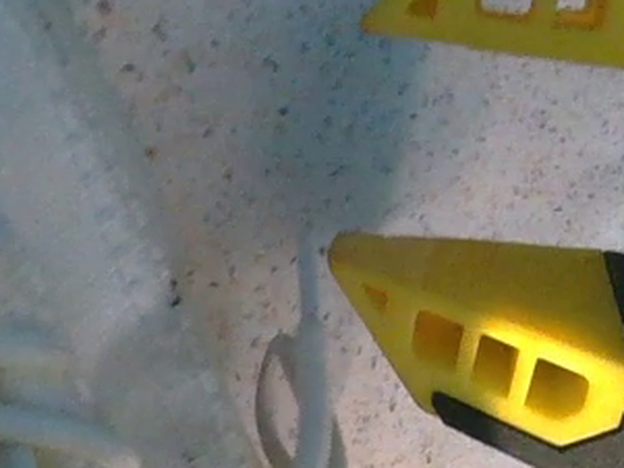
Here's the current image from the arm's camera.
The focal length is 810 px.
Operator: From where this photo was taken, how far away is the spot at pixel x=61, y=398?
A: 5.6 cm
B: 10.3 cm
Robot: B
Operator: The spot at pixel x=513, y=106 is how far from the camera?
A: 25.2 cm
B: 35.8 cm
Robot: A
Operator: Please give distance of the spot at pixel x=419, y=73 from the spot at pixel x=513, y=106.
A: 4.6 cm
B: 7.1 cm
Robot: A
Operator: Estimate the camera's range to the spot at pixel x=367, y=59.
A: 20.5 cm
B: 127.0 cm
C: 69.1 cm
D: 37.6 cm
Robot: A
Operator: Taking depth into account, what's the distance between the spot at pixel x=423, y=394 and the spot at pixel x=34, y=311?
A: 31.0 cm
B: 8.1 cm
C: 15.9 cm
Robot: B
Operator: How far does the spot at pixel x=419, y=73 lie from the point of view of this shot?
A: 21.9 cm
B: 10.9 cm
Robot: A
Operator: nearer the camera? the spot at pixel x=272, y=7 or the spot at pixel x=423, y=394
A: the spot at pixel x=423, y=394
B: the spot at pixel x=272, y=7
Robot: A
